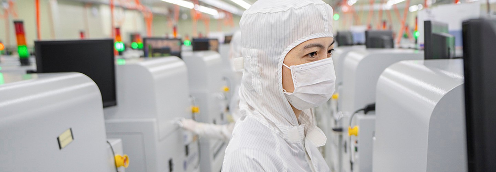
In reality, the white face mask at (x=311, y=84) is 140 millimeters wide.
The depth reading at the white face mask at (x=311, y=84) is 935 millimeters.
